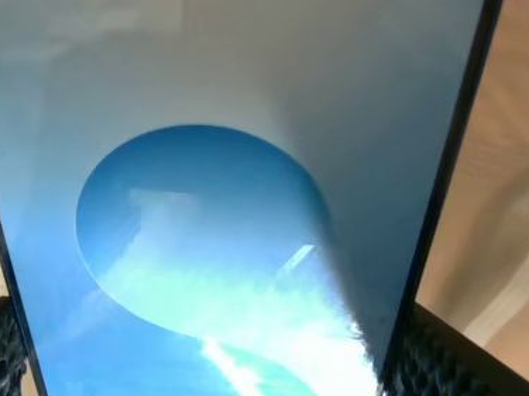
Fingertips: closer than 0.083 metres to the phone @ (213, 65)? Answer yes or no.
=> yes
